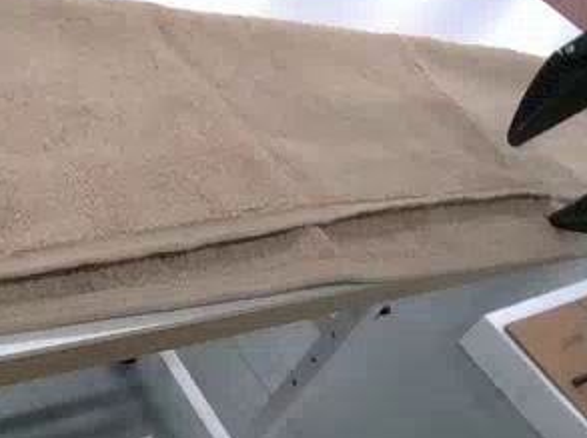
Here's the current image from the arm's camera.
<question>What's the depth to the spot at (209, 65), in cm? Tell me briefly.</question>
<answer>Close to 36.0 cm.</answer>
<question>Which of the spot at (471, 345) and the spot at (1, 401) is at the front, depth-wise? Tell me briefly.</question>
<answer>Should be the spot at (1, 401).</answer>
<question>Estimate the camera's range to the spot at (179, 189). Measure in cm. Tell me briefly.</question>
<answer>The depth is 28.6 cm.</answer>
<question>Please report the distance between the lens and the spot at (211, 87). Measure in cm. Tell me briefly.</question>
<answer>Somewhere near 34.6 cm.</answer>
<question>By how much does the camera's distance to the spot at (373, 423) exceed its distance to the spot at (7, 45), in cm? Tell me briefly.</question>
<answer>The spot at (373, 423) is farther by 122.7 cm.</answer>
<question>How much is the distance from the spot at (7, 45) to the spot at (209, 65), in cm? Tell me briefly.</question>
<answer>10.1 cm</answer>
<question>How far off is the spot at (211, 87) from the spot at (179, 189), in cm? Tell me briefly.</question>
<answer>I get 7.6 cm.</answer>
